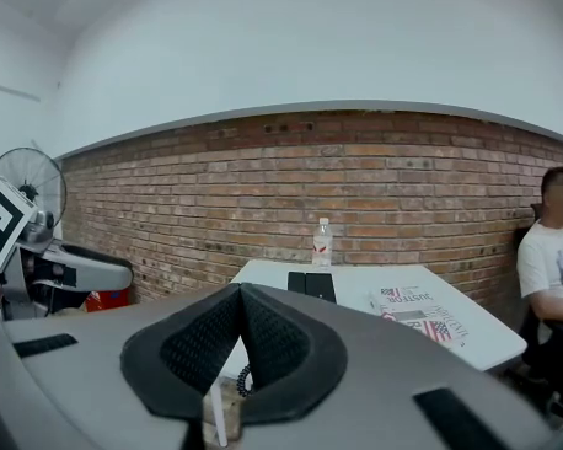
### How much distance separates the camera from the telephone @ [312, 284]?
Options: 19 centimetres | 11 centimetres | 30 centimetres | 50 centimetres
50 centimetres

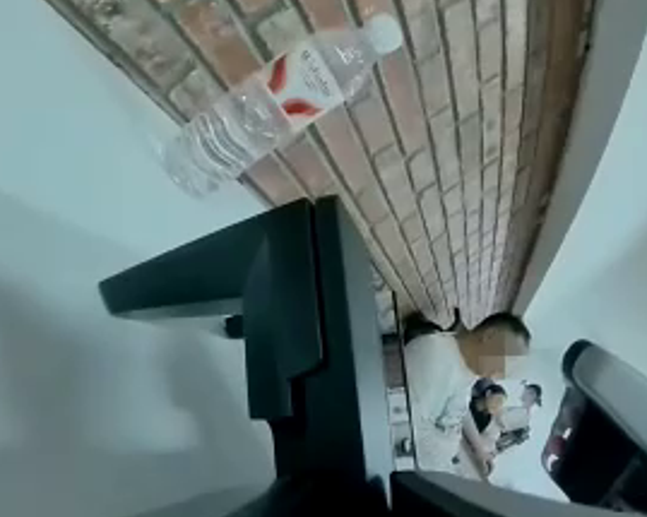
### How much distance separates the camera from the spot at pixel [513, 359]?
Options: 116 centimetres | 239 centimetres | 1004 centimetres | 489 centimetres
116 centimetres

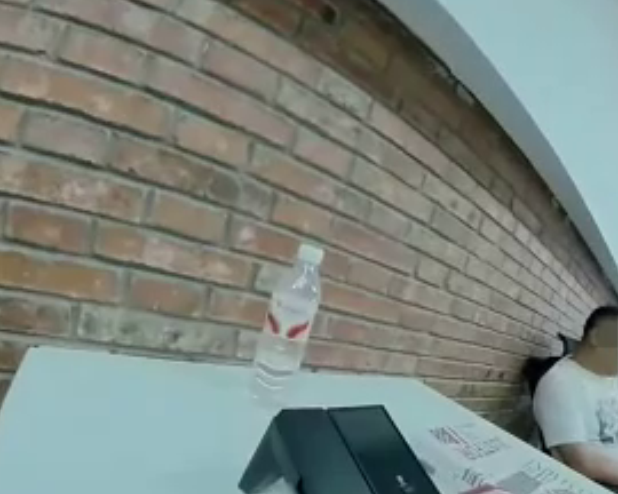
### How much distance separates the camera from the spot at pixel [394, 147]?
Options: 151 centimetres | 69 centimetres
69 centimetres

